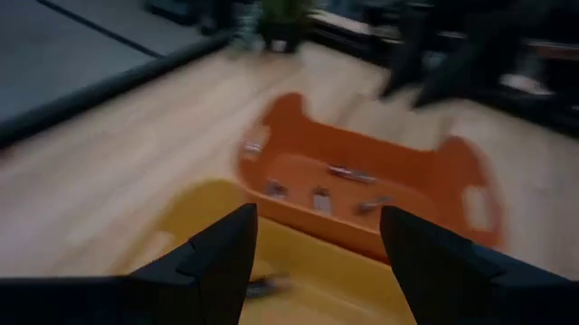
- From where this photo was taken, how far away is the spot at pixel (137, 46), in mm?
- Roughly 2192 mm.
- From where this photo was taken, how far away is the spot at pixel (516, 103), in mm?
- Roughly 471 mm.
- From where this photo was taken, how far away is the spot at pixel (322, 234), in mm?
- Roughly 208 mm.
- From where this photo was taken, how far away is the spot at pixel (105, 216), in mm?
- Roughly 262 mm.
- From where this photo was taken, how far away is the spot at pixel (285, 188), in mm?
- Roughly 308 mm.
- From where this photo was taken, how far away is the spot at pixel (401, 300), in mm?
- Roughly 219 mm.
